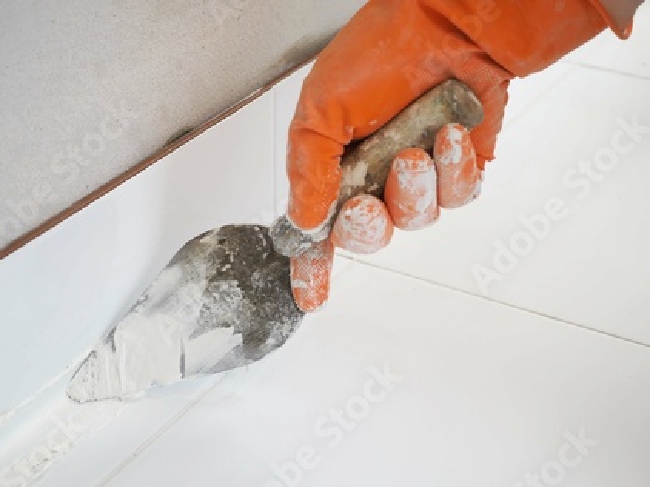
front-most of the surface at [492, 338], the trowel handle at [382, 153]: trowel handle at [382, 153]
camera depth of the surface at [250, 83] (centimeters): 60.3
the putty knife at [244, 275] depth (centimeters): 57.0
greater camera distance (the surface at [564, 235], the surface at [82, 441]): surface at [564, 235]
